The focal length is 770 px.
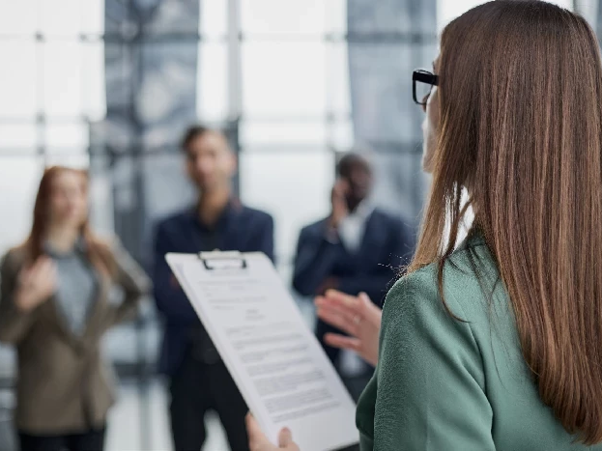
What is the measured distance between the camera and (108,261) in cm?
336

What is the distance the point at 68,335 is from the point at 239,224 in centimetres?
84

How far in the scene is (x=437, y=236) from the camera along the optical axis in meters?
0.91

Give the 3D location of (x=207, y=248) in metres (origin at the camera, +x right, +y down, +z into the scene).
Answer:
(-0.40, 0.10, 3.26)

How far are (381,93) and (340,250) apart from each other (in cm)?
215

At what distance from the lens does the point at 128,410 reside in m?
6.05

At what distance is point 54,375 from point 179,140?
8.86ft

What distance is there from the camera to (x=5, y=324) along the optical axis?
3.13m

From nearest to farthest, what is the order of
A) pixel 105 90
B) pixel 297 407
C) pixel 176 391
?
pixel 297 407 → pixel 176 391 → pixel 105 90

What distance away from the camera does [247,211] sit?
3284 millimetres

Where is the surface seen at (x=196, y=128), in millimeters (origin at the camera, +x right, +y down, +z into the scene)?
(-464, -430, 3408)

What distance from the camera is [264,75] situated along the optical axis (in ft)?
18.7

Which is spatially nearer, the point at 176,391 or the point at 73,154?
the point at 176,391

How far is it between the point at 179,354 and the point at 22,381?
67 cm

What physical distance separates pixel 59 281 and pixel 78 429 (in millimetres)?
621

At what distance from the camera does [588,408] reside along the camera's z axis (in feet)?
2.86

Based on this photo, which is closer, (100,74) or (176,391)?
(176,391)

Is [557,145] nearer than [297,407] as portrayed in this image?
Yes

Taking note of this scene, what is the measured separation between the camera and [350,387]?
398cm

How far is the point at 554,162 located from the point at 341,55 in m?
4.92

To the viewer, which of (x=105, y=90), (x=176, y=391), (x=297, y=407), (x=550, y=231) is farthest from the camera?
(x=105, y=90)

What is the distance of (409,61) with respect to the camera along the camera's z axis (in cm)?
556

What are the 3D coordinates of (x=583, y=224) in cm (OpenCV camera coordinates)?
(33, 0, 90)
